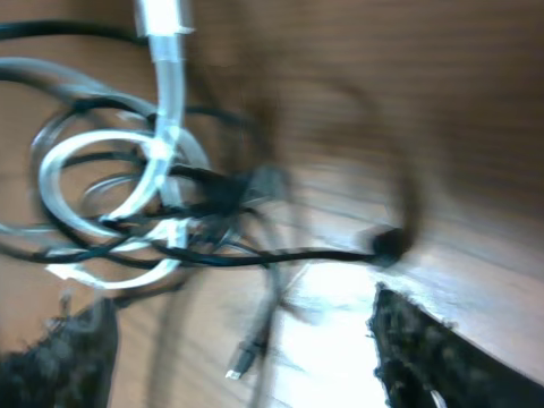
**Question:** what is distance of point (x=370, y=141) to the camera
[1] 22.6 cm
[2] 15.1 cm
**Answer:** 2

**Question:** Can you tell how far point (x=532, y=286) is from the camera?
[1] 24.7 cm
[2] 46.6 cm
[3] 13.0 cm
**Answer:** 3

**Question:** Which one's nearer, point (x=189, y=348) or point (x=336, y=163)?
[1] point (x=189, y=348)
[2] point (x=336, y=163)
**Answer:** 2

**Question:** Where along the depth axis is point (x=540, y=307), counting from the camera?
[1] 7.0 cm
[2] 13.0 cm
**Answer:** 2

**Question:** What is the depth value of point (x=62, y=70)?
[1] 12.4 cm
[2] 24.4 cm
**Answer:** 2

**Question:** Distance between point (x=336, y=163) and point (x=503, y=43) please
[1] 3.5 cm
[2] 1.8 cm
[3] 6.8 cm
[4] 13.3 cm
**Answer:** 3

